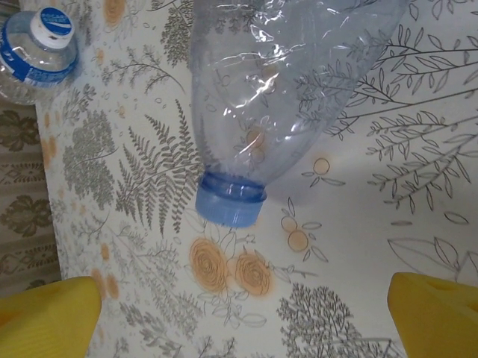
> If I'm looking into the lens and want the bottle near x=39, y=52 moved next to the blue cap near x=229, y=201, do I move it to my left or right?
left
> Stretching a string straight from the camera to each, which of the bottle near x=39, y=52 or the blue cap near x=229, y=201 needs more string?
the bottle
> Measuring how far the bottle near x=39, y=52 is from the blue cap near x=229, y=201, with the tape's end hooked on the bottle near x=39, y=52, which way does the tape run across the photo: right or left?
right
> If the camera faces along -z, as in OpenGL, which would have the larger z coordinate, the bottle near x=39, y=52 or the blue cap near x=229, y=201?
the blue cap
